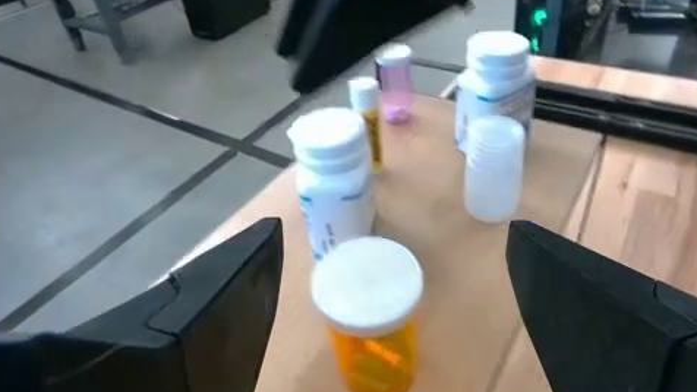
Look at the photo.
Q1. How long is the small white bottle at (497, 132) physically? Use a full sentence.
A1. At its longest, the small white bottle at (497, 132) measures roughly 66 mm.

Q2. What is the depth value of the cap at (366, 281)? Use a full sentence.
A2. The cap at (366, 281) appears at a camera distance of 191 mm.

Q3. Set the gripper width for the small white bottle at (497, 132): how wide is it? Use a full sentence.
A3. A gripper closing on the small white bottle at (497, 132) needs an opening of about 33 mm.

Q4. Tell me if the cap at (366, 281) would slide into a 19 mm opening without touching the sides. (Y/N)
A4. N

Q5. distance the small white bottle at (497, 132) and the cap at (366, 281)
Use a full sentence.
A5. A straight line from the small white bottle at (497, 132) to the cap at (366, 281) would be 130 mm long.

